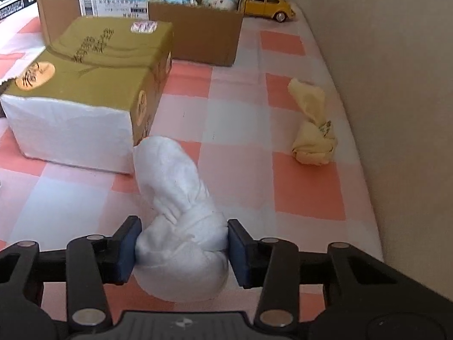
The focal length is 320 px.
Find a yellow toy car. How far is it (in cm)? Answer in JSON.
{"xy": [264, 1], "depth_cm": 41.8}
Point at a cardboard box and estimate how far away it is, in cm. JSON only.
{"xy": [84, 102], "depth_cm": 18.3}
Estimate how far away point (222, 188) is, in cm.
21.7
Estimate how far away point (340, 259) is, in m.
0.077
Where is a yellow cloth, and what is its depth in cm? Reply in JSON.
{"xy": [314, 144], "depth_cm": 22.2}
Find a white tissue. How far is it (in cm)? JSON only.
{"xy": [181, 260], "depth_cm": 11.5}
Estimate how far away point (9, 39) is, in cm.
36.8
